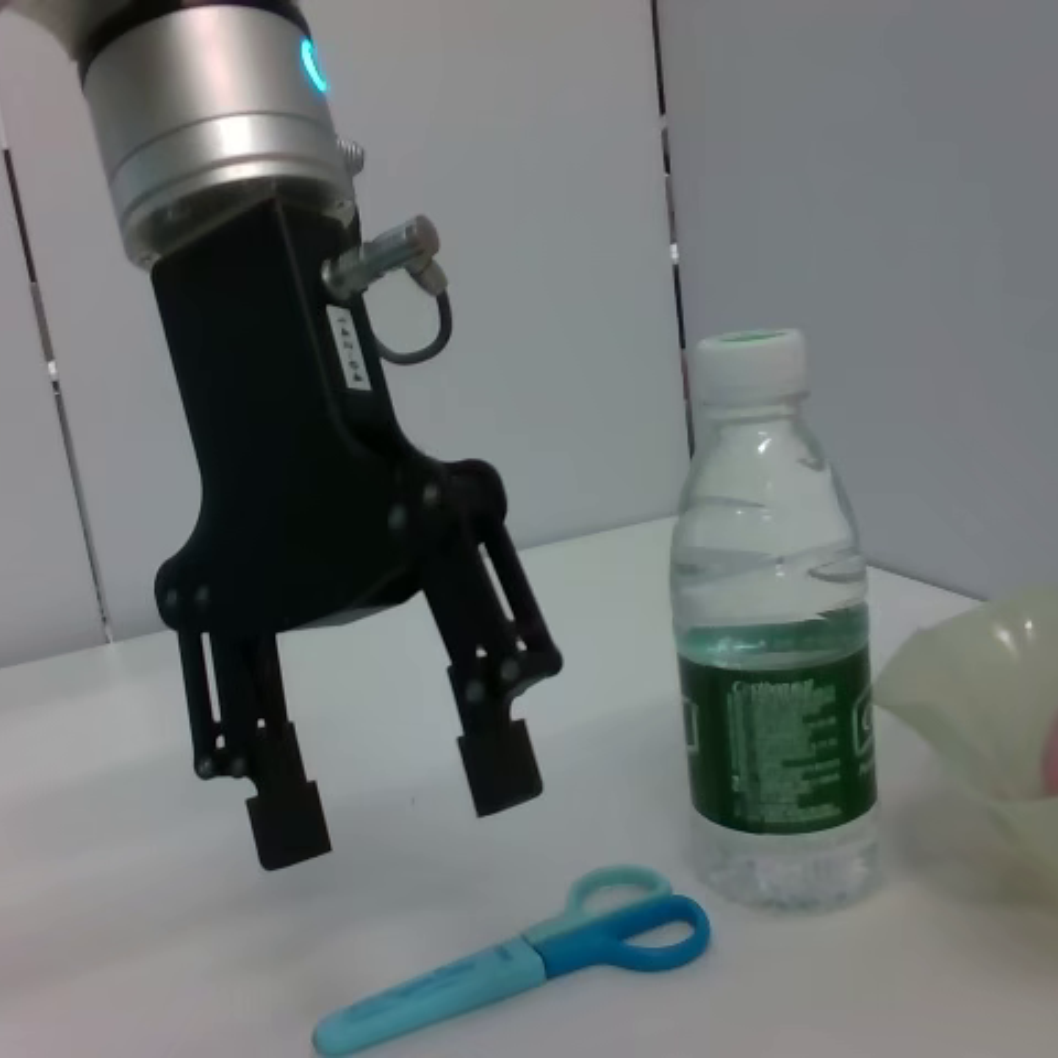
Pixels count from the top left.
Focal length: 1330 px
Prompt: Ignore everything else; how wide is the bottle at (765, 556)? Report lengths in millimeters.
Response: 57 millimeters.

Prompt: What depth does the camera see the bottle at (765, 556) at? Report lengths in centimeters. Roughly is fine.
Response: 39 centimeters.

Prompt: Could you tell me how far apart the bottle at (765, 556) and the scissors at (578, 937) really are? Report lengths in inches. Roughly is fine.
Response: 5 inches.

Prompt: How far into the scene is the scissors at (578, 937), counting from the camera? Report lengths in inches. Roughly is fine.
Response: 16 inches.

